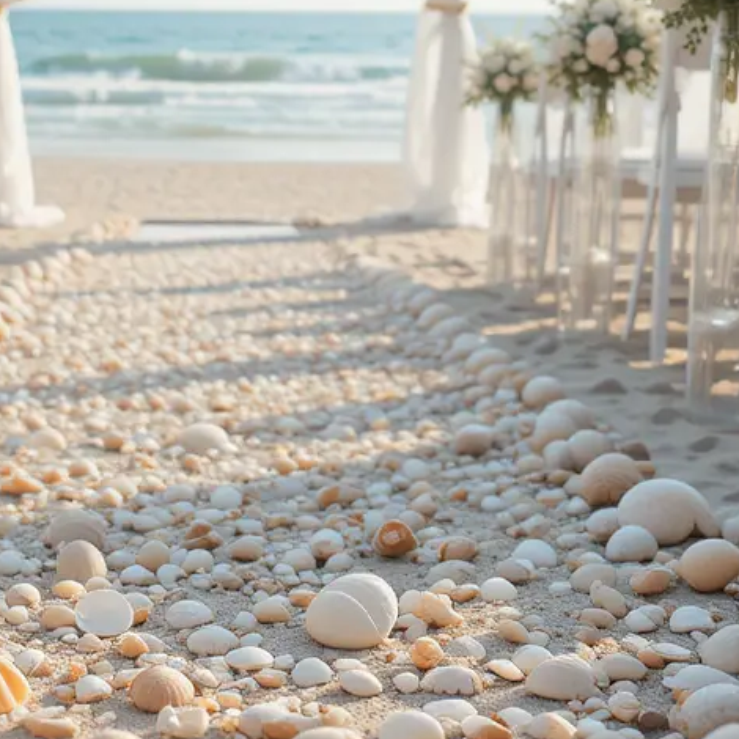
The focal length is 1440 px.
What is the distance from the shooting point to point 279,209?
9475 mm

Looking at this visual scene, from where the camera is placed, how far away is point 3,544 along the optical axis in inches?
98.7

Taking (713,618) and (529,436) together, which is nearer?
(713,618)

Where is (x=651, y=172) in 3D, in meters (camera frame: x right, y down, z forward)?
(0.87, -0.61, 4.61)

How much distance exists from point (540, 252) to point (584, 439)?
8.80 ft

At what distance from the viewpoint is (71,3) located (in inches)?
1373

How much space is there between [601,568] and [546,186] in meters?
3.26

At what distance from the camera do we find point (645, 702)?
1.89m

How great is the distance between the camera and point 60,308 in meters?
5.42

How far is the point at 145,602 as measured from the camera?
86.1 inches

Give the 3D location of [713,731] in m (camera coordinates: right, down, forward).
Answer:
(0.38, 0.40, 1.64)

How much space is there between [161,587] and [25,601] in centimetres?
24

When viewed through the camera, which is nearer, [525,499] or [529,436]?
[525,499]

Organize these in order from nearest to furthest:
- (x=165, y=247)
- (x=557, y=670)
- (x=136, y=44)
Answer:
(x=557, y=670)
(x=165, y=247)
(x=136, y=44)

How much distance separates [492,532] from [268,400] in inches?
51.7

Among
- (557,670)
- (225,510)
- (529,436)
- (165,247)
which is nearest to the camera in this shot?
(557,670)

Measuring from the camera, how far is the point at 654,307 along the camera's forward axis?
445 centimetres

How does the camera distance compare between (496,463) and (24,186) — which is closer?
(496,463)

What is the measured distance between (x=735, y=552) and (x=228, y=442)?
1.37 meters

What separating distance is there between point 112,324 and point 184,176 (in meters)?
6.58

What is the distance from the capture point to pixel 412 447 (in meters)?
3.37

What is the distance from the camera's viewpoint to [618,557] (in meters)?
2.47

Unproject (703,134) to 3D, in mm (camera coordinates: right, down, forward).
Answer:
(1074, -763, 4840)
